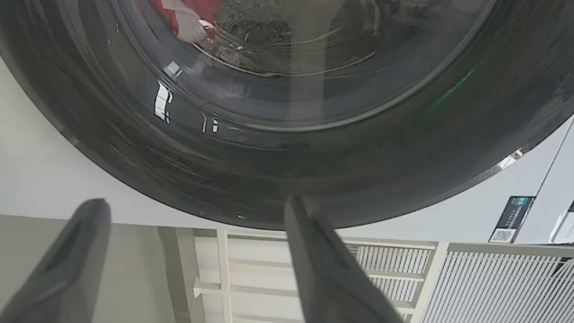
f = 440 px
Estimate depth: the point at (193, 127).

Its depth is about 37.7 centimeters.

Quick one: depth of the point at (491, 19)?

Maybe 34.2 centimeters.

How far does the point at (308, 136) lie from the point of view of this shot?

39.2 centimeters from the camera.

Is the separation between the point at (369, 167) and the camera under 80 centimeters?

Yes.

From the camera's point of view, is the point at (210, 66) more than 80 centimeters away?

No.

